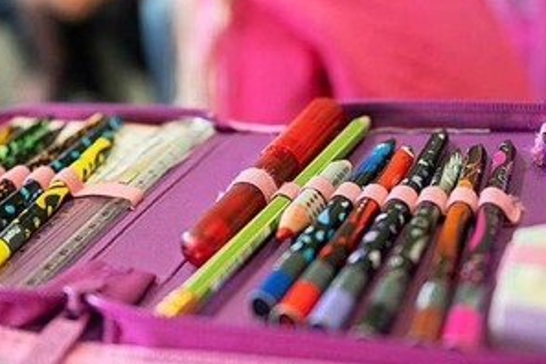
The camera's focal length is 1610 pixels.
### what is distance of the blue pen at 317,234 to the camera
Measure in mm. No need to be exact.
506

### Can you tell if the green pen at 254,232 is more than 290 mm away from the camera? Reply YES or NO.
YES

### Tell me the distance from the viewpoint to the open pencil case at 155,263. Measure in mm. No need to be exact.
517

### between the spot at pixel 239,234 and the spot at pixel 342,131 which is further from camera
spot at pixel 342,131

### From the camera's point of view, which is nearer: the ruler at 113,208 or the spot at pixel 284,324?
spot at pixel 284,324

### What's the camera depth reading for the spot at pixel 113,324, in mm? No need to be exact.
484

